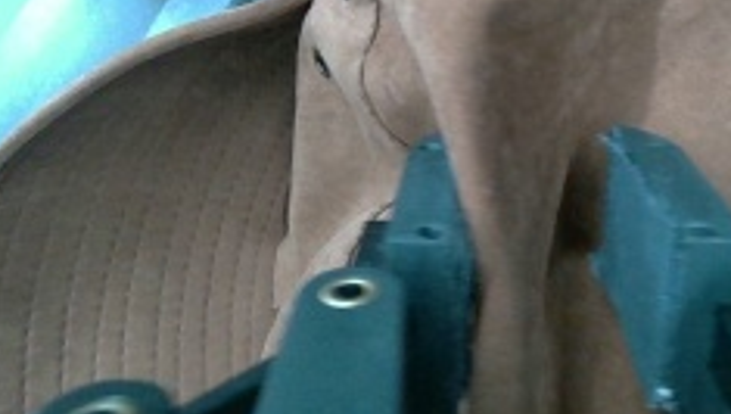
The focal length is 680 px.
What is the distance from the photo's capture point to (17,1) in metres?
1.33

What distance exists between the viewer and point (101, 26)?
177.1 cm

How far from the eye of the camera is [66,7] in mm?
1870

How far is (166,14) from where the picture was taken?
5.496ft
